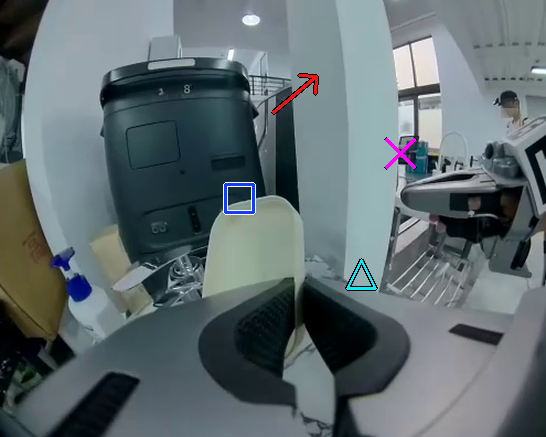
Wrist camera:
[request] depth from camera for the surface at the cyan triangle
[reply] 0.463 metres
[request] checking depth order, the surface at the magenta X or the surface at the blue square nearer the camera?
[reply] the surface at the blue square
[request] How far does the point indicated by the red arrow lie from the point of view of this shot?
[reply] 0.307 metres
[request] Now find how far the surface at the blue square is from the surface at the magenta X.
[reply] 4.070 metres
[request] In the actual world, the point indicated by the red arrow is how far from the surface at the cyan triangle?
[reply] 0.569 metres
